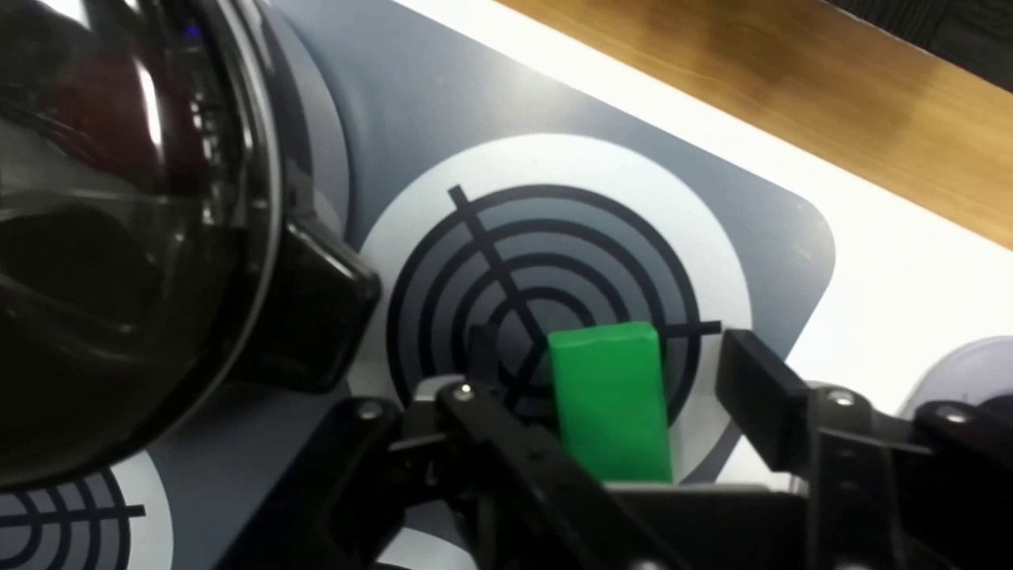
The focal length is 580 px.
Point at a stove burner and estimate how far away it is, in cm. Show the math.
Location: (543, 260)
Opposite edges: (396, 281), (720, 327)
Size in the image = sqrt((720 - 396)^2 + (327 - 281)^2) = 327 px
Real size: about 9.4 cm
Distance from the camera = focal length * real size / size in the image = 580 * 9.4 / 327 = 16.7 cm
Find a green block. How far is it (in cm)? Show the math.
Location: (606, 357)
Opposite edges: (558, 412), (664, 401)
Size in the image = sqrt((664 - 558)^2 + (412 - 401)^2) = 107 px
Real size: about 2.9 cm
Distance from the camera = focal length * real size / size in the image = 580 * 2.9 / 107 = 15.7 cm
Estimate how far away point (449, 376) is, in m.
0.170
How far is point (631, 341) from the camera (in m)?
0.155
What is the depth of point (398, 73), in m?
0.158
